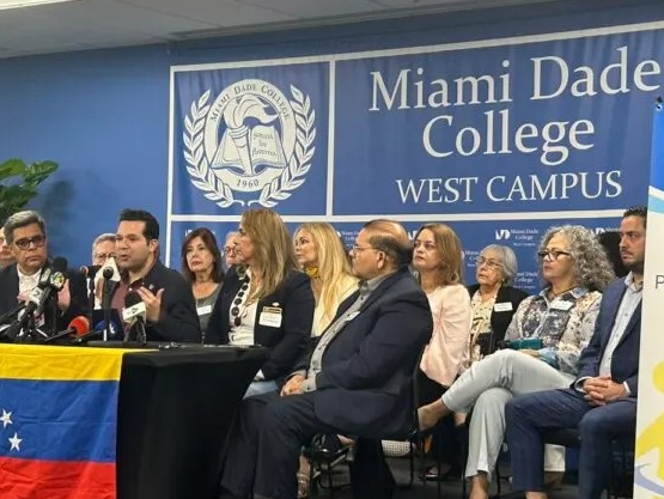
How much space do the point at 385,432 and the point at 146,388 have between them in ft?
2.89

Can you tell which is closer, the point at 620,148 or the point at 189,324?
the point at 189,324

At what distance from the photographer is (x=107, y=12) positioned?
767cm

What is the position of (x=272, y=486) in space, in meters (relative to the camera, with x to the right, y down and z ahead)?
(-0.21, 0.83, 4.53)

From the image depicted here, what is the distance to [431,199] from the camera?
7670mm

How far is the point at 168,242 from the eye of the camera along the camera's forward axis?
8.61 metres

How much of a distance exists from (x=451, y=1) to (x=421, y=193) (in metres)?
1.13

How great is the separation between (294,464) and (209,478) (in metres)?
0.35

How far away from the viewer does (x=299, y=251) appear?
590 cm

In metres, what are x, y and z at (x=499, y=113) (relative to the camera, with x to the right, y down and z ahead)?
(0.95, -0.77, 7.43)

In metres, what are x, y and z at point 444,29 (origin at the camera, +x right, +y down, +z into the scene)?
(0.65, -1.28, 7.59)

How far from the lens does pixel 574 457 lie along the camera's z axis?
6.23 m

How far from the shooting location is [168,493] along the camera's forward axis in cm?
450

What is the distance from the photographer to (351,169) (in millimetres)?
7936

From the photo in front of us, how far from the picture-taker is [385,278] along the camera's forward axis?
15.7 ft

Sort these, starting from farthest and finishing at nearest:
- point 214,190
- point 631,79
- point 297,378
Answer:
point 214,190
point 631,79
point 297,378

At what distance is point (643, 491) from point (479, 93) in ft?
13.9

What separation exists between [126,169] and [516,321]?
3830 millimetres

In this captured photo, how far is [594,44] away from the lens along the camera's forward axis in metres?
7.12

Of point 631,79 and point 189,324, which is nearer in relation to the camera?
point 189,324

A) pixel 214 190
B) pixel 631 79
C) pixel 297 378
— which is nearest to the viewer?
pixel 297 378

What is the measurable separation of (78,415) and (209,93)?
4444 millimetres
